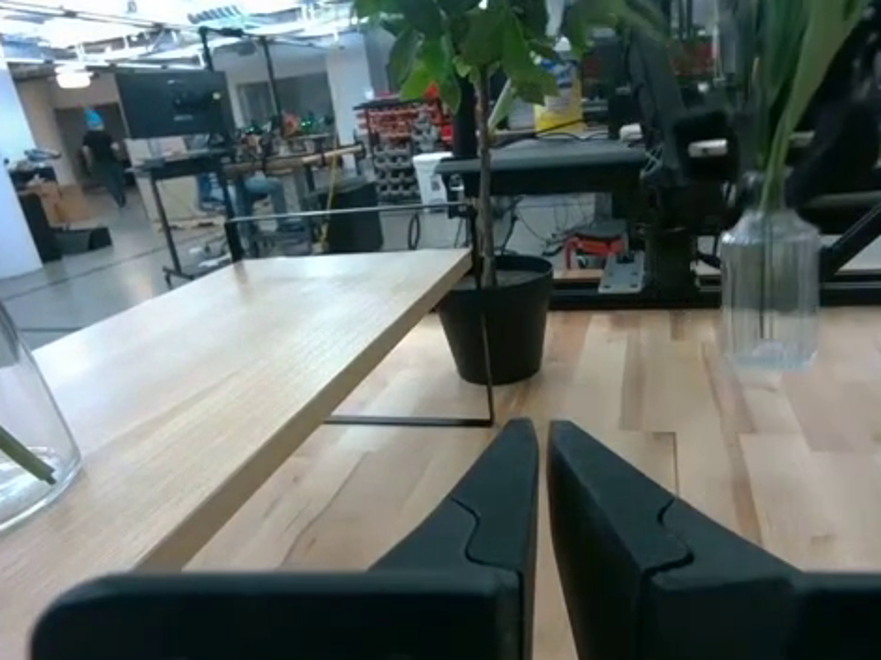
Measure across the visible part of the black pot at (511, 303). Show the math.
True span ≈ 9.9 cm
Edges: (440, 315), (544, 322)
Apparent span = √((544 - 440)² + (322 - 315)²) = 104 px
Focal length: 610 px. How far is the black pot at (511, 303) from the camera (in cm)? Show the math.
Depth = focal length · true span / apparent span = 610 · 9.9 / 104 = 58.1 cm
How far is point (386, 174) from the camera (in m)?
3.565
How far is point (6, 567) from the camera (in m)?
0.166
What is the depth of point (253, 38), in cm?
351.6
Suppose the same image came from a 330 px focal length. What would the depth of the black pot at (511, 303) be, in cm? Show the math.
Depth = focal length · true span / apparent span = 330 · 9.9 / 104 = 31.4 cm
